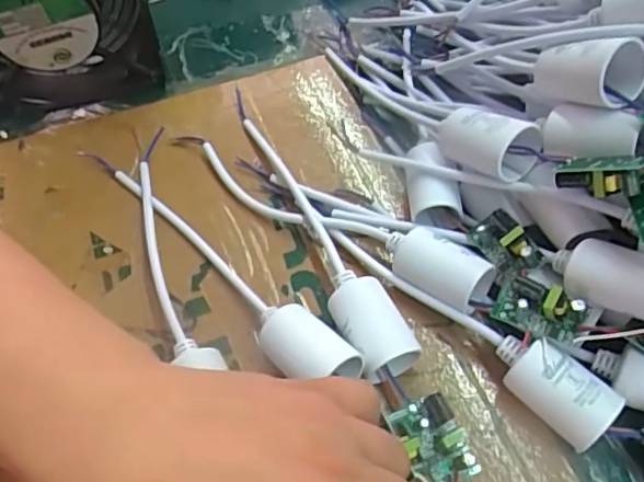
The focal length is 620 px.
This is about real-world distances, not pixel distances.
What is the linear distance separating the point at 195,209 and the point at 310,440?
0.184 metres

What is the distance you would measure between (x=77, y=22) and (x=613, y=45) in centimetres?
29.1

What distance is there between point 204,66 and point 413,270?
0.226 metres

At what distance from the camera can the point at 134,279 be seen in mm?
330

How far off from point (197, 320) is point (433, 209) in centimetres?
13.2

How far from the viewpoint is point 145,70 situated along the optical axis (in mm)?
407

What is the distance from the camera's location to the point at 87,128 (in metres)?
0.399

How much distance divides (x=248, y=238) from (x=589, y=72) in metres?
0.186

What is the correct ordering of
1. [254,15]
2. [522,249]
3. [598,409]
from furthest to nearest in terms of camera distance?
1. [254,15]
2. [522,249]
3. [598,409]

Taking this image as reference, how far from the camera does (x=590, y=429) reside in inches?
10.15

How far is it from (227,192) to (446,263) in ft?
0.443

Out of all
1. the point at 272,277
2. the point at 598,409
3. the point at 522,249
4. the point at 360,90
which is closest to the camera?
the point at 598,409

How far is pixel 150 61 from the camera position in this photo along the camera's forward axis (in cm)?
40.5

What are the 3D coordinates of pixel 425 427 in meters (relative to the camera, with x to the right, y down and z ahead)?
(0.044, 0.080, 0.266)

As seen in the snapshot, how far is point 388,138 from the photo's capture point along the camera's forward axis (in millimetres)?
371

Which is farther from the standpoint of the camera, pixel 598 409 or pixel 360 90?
pixel 360 90

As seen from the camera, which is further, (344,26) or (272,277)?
(344,26)

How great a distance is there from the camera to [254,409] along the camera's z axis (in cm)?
20.7

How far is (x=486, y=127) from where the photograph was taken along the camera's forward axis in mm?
295

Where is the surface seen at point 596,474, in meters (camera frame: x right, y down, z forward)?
(0.117, 0.099, 0.265)

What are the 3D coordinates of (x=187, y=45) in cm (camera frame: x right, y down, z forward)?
(-9.6, -13.9, 44.4)

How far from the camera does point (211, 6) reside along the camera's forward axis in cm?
46.5
